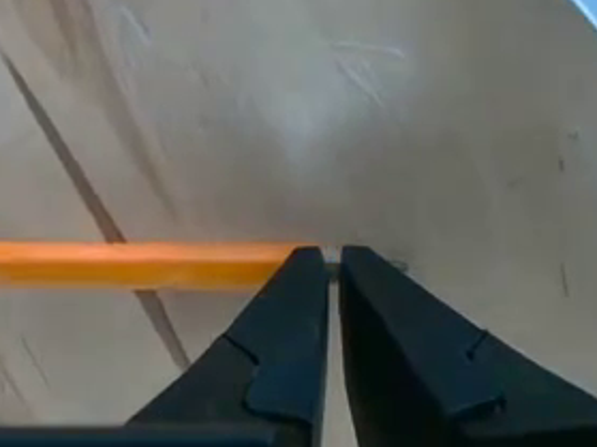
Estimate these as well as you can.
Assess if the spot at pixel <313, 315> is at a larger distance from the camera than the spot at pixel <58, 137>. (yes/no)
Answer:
No
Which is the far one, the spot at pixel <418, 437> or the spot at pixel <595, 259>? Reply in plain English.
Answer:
I'd go with the spot at pixel <595, 259>.
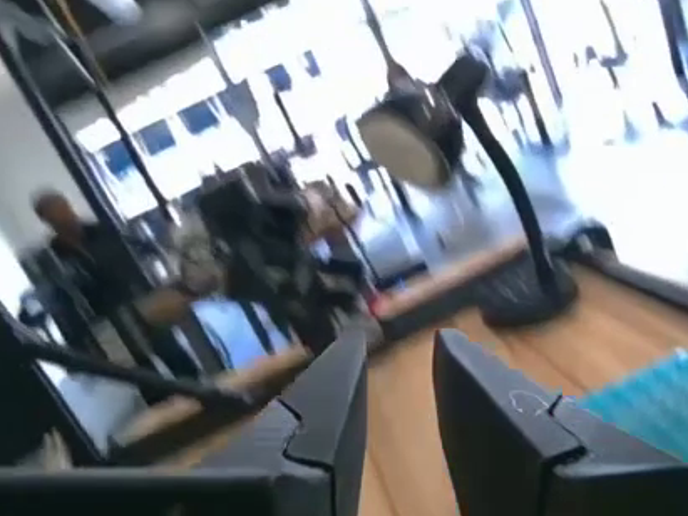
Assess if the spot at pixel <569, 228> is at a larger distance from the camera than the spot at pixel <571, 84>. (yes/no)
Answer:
No
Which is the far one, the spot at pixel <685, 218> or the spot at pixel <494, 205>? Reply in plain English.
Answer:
I'd go with the spot at pixel <494, 205>.
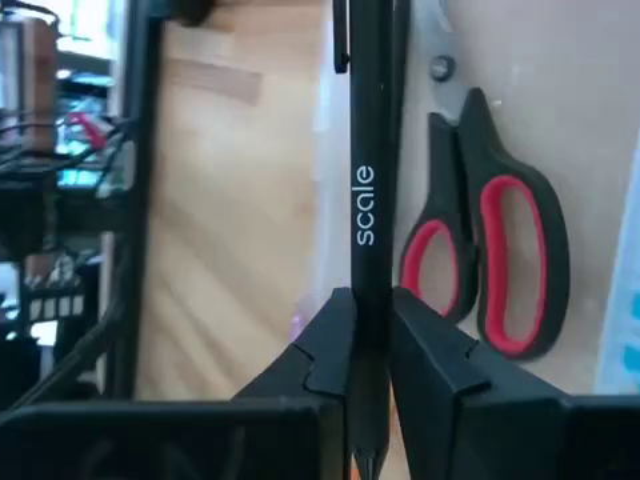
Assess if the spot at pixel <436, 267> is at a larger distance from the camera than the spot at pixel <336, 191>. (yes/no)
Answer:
No
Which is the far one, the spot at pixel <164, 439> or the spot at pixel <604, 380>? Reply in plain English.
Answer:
I'd go with the spot at pixel <604, 380>.
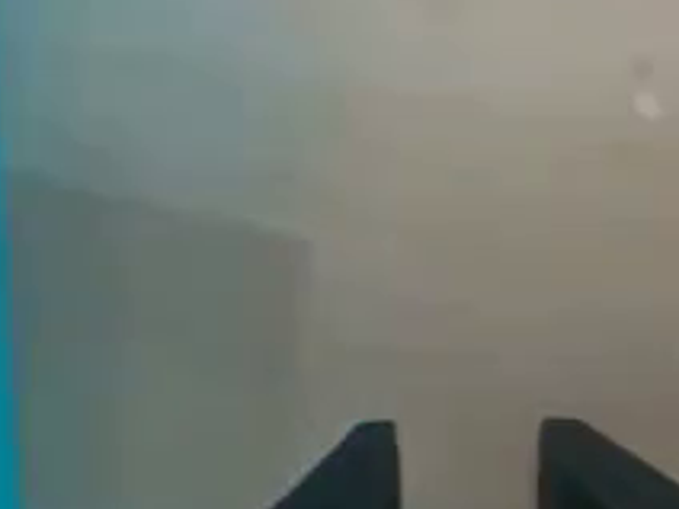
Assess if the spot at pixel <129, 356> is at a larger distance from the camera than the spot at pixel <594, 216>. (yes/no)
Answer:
Yes
